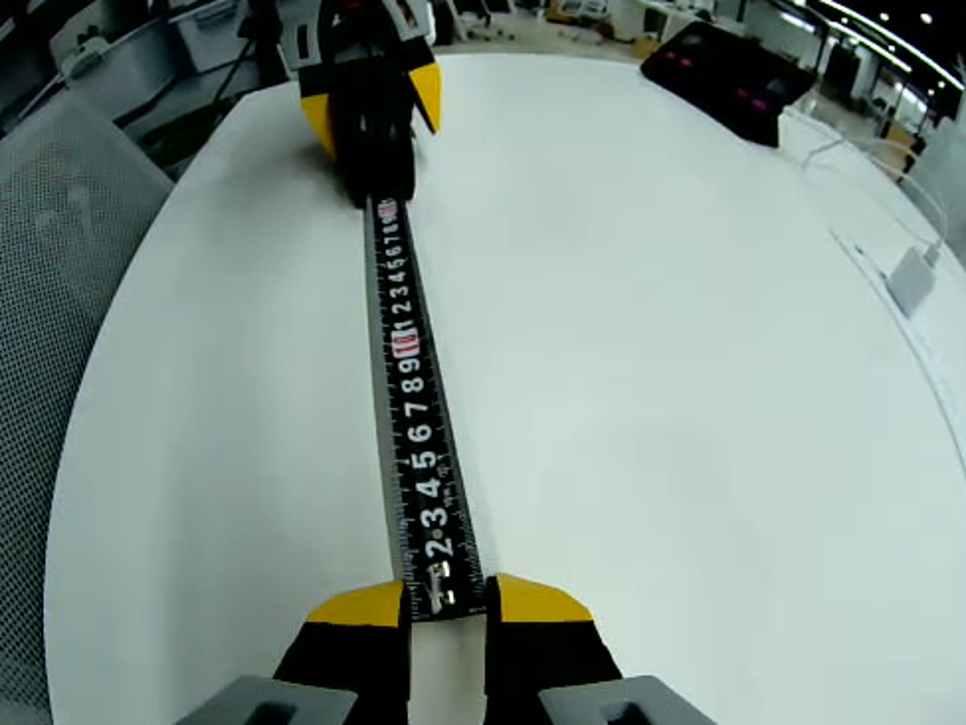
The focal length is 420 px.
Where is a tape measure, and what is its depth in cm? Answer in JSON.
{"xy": [430, 517], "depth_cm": 12.9}
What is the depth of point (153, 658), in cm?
10.4
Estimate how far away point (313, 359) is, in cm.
17.8
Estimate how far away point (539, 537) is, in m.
0.133
